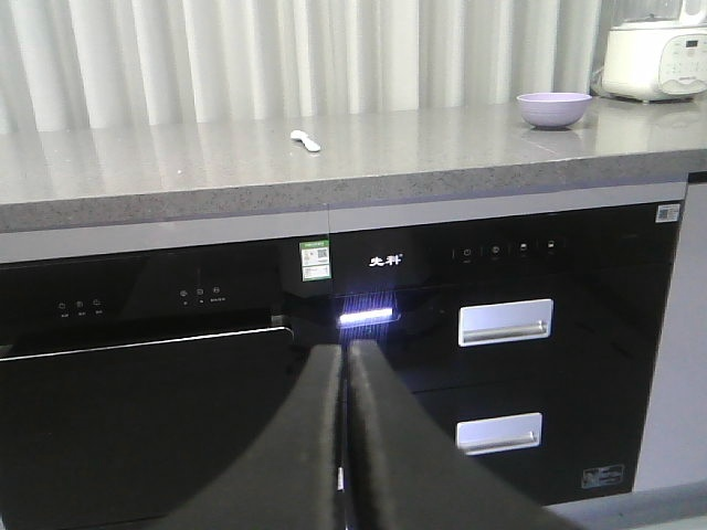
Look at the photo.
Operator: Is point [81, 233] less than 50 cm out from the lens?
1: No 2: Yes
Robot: 1
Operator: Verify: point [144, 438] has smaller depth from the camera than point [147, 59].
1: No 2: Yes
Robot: 2
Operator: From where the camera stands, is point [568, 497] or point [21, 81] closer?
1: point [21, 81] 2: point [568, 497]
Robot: 2
